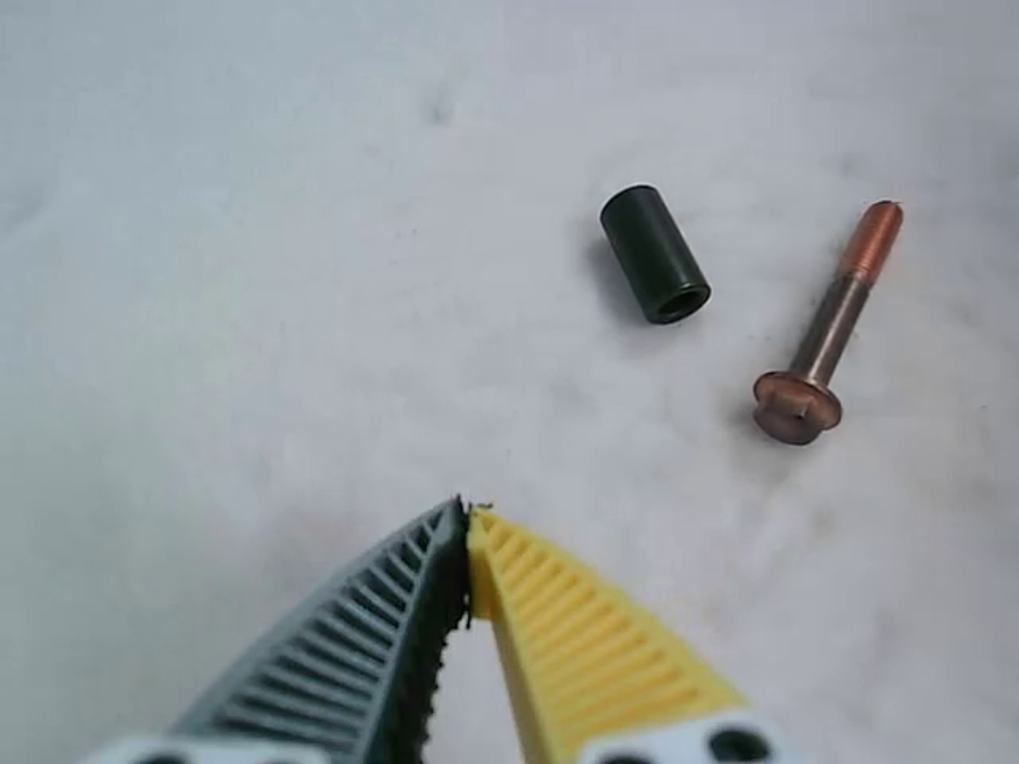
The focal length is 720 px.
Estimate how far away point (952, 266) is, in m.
0.193
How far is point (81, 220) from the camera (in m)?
0.239
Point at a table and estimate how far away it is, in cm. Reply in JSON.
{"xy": [241, 239], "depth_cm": 22.8}
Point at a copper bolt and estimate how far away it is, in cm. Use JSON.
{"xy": [828, 327], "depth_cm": 17.8}
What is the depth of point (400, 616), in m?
0.098
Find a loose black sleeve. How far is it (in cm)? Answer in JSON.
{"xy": [653, 257], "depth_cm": 18.7}
